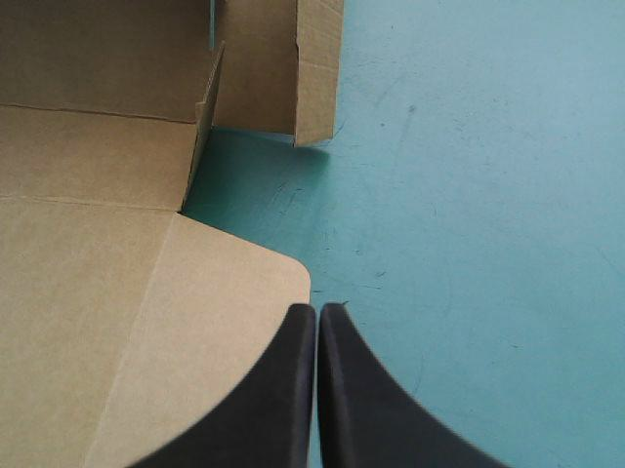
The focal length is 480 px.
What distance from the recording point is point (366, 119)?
42.2cm

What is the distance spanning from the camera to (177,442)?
0.06 metres

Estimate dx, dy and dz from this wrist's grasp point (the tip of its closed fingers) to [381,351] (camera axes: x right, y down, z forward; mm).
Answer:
(39, 49, 159)

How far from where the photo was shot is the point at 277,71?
0.37 m

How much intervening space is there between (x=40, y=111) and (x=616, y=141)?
1.592ft

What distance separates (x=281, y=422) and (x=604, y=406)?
0.894ft

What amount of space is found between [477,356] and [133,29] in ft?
1.07

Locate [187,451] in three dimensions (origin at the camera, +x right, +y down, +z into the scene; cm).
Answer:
(-1.6, 3.0, 6.1)

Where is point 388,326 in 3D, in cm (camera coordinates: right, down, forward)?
(4.6, 7.0, 29.2)

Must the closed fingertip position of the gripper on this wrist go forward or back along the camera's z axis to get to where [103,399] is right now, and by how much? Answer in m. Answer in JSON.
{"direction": "forward", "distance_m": 0.109}

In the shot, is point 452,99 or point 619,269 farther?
point 452,99

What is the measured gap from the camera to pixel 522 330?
29.8cm

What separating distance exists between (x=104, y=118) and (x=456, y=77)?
1.063ft

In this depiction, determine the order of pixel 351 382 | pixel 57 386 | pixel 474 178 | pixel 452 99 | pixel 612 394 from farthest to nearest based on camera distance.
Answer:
pixel 452 99 > pixel 474 178 > pixel 612 394 > pixel 57 386 > pixel 351 382

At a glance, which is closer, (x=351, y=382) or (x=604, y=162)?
(x=351, y=382)

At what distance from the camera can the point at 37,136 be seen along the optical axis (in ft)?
1.22

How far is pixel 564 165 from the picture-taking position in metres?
0.40

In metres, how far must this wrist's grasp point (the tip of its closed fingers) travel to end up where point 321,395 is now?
0.03

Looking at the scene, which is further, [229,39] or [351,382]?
[229,39]

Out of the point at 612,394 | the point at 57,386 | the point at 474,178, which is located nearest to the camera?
the point at 57,386

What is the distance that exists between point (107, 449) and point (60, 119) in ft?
0.89

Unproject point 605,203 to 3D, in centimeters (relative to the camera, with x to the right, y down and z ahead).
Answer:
(22.6, -0.6, 37.3)

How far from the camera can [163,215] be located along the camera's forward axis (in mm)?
326

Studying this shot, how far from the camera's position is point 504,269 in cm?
32.6

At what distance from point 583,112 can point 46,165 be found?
17.93 inches

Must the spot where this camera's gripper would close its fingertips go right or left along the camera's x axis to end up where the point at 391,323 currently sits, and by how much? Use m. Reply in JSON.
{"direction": "right", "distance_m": 0.047}

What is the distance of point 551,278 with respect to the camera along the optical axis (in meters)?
0.32
